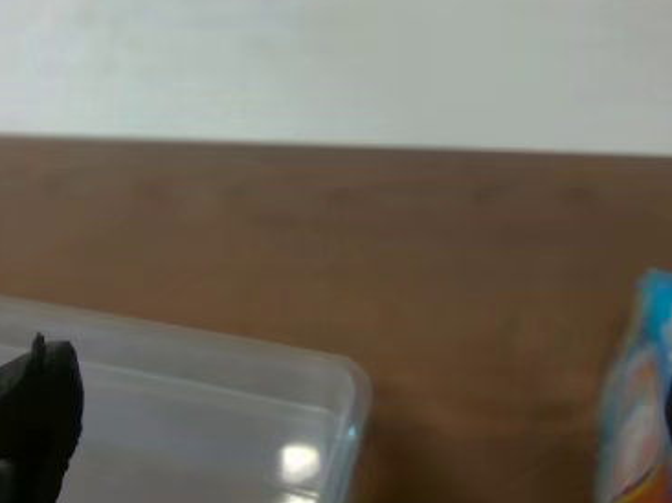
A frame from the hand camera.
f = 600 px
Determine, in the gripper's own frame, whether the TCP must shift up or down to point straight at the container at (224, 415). down
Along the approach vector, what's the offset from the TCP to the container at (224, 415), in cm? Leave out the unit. 14.7
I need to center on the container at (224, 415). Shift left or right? left
